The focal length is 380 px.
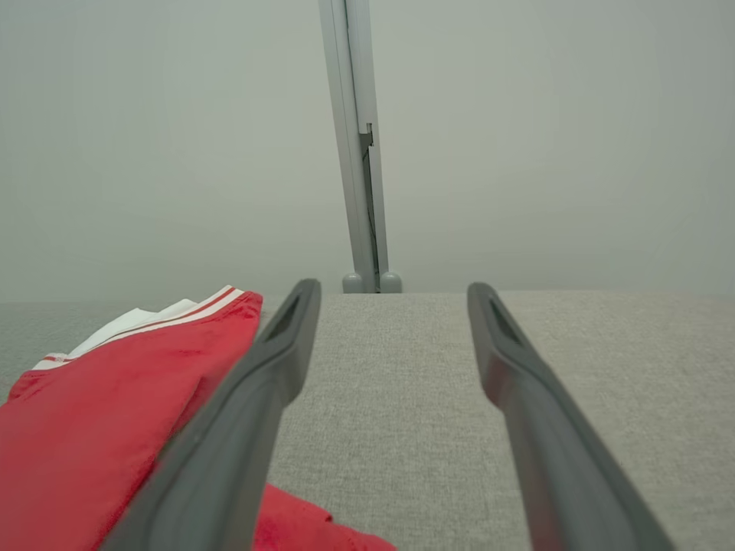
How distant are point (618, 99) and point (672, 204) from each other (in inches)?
7.56

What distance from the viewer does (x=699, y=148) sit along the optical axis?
49.5 centimetres

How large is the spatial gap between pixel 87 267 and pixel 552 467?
945 millimetres

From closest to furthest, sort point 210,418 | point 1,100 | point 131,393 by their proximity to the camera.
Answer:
point 210,418
point 131,393
point 1,100

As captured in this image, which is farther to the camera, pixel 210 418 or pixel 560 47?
pixel 560 47

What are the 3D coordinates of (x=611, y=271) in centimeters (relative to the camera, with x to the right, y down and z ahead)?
(41.7, -0.7, 60.4)

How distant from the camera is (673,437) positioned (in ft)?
0.65

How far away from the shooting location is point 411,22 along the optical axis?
1.629 feet

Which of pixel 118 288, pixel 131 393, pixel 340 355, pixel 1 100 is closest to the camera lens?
pixel 131 393

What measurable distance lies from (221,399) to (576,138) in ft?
1.99

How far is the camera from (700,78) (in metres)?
0.46

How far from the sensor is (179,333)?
0.30 meters

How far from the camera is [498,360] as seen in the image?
0.08 metres

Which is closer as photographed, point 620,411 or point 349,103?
point 620,411

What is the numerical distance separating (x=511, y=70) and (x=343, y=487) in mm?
543

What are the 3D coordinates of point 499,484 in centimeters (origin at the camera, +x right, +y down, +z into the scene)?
(6.8, 10.8, 18.7)

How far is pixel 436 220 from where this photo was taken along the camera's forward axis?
620 millimetres

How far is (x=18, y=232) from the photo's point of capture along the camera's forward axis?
0.78 metres

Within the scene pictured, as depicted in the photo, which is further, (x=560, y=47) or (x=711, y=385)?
(x=560, y=47)

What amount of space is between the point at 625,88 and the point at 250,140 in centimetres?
56.2

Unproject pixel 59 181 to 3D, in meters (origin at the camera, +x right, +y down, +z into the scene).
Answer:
(-0.561, -0.171, 0.706)

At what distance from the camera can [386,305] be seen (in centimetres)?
37.5

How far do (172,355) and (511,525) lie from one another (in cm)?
24.3
